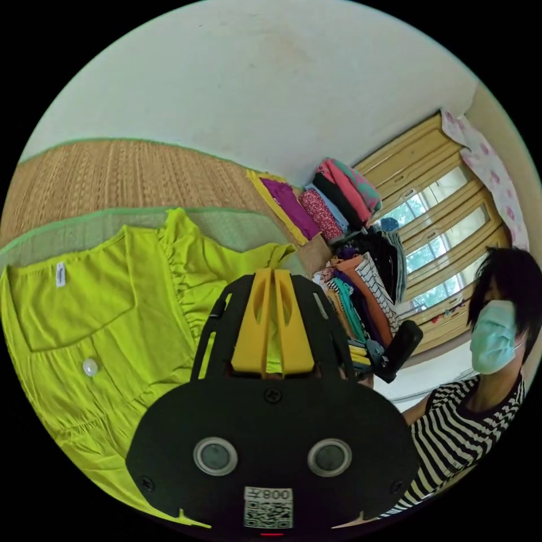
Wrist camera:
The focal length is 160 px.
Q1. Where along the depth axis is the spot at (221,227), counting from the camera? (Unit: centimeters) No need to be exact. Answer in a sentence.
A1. From the lens, the spot at (221,227) is about 40 centimeters away.

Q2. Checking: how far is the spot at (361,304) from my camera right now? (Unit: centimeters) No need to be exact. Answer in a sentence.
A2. Measured from the camera, the spot at (361,304) is 56 centimeters away.

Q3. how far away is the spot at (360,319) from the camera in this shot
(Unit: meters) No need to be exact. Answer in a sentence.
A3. The distance between the lens and the spot at (360,319) is 0.57 meters.

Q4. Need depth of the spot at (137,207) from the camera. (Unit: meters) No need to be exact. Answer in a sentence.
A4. The distance between the lens and the spot at (137,207) is 0.24 meters.

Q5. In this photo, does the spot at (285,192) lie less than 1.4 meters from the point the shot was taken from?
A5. Yes

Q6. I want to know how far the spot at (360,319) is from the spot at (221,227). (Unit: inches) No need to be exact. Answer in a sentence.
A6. The Euclidean distance from the spot at (360,319) to the spot at (221,227) measures 24 inches.

